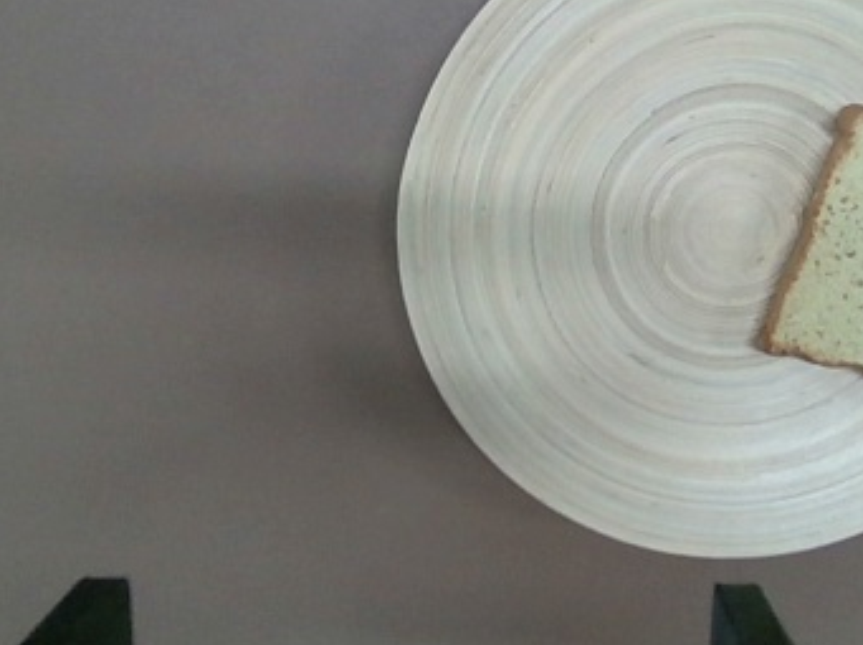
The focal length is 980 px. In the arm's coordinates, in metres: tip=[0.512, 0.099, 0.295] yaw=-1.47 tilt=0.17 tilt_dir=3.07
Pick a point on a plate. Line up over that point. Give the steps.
Plate: at (636, 221)
Going straight down, the gripper lands at: (483, 215)
Gap right in the picture: about 0.069 m
Gap up in the picture: about -0.008 m
Picture right, in the arm's axes = (cos(yaw), sin(yaw)) = (cos(-1.47), sin(-1.47)) = (0.101, -0.995)
Picture up, in the arm's axes = (-sin(yaw), cos(yaw)) = (0.995, 0.101)
Move = gap right * picture right + gap up * picture up = 0.069 * (0.101, -0.995) + (-0.008) * (0.995, 0.101) = (-0.001, -0.069) m
Goal = tip + move = (0.512, 0.099) + (-0.001, -0.069) = (0.511, 0.030) m
Length of the move = sqrt((-0.001)^2 + (-0.069)^2) = 0.069 m
Lined up already (within 0.02 m)? 0.069 >= 0.02, so no
